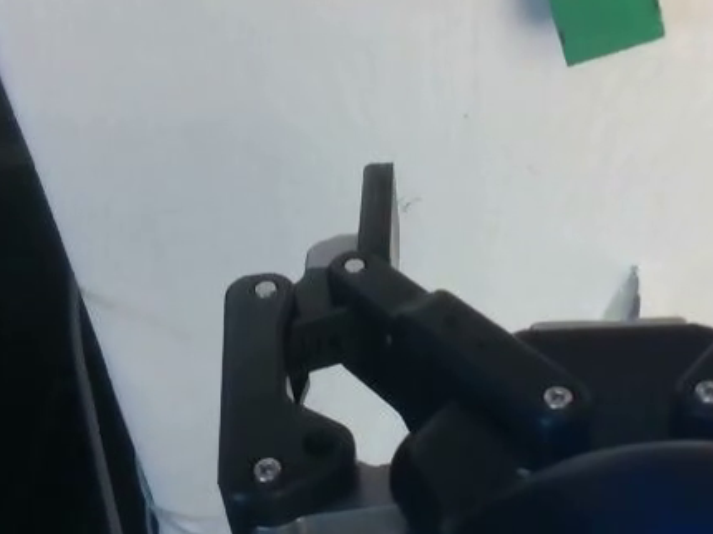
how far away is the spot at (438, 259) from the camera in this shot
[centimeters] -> 65.9
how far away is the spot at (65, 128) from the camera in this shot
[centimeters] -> 60.6
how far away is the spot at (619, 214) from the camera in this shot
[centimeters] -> 62.6
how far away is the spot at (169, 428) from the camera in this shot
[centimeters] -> 80.1
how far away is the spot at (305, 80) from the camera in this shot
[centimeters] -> 57.3
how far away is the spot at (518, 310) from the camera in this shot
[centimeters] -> 68.7
